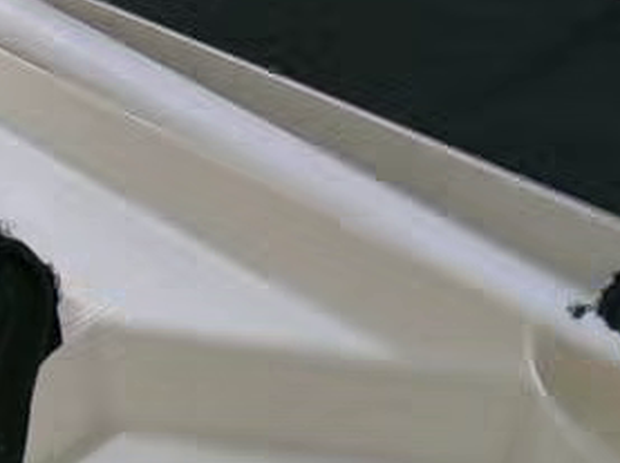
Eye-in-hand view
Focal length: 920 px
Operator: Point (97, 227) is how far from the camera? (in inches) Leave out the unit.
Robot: 10.6
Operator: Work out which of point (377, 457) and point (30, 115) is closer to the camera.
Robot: point (377, 457)
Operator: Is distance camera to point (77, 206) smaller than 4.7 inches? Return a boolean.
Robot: False
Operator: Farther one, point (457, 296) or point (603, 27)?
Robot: point (603, 27)
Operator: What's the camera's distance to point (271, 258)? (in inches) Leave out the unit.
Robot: 9.8
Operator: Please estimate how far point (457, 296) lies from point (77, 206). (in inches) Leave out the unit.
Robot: 4.8
